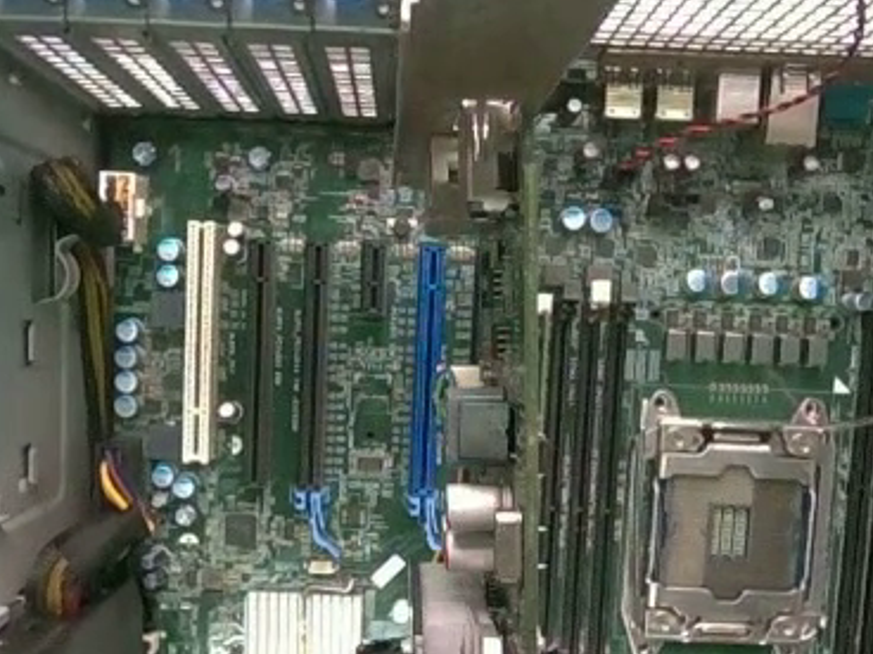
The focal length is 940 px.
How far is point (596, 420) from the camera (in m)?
0.343
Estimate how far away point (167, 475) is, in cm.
34.1
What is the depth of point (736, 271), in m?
0.335
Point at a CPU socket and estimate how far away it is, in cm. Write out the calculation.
Position in the image: (727, 534)
Opposite edges: (722, 642), (733, 422)
Apparent size = sqrt((733 - 722)^2 + (642 - 422)^2) = 220 px
Real size: about 8.3 cm
Depth = focal length * real size / apparent size = 940 * 8.3 / 220 = 35.5 cm
